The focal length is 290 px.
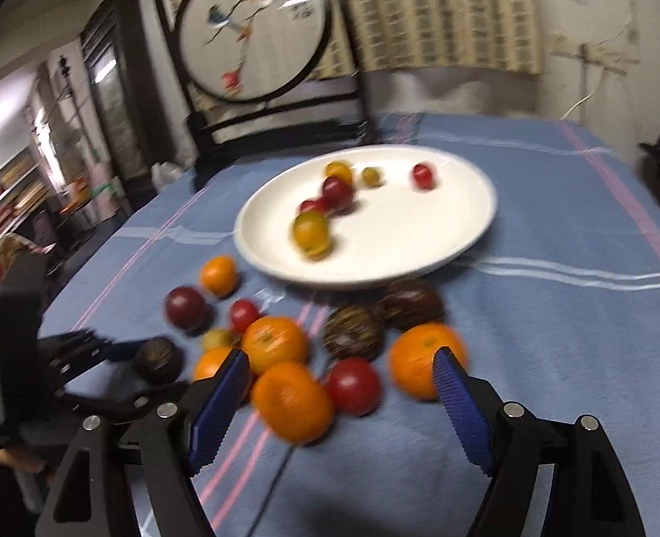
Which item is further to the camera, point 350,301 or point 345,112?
point 345,112

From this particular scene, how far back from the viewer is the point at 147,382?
18.7cm

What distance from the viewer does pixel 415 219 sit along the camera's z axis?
27.4 centimetres

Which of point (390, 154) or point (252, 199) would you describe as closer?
point (252, 199)

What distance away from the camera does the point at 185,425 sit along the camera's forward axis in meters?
0.066

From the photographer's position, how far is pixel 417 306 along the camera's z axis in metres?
0.164

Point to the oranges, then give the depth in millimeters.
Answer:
(292, 401), 129 millimeters

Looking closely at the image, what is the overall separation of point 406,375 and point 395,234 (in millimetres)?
152

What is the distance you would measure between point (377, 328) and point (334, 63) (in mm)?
974

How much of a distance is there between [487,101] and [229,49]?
907 mm

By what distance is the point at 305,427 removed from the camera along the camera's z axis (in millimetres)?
127

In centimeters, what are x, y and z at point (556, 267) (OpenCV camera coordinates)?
(19.0, -0.2, 19.1)

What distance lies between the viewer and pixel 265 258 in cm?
26.1

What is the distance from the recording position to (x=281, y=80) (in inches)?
15.95

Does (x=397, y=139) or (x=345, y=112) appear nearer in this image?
(x=397, y=139)

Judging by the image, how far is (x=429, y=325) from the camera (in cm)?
15.8

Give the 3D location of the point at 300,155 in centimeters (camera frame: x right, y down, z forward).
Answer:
(-5.5, -20.8, 50.6)

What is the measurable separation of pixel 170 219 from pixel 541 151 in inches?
24.73

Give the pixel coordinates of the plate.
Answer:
(434, 247)
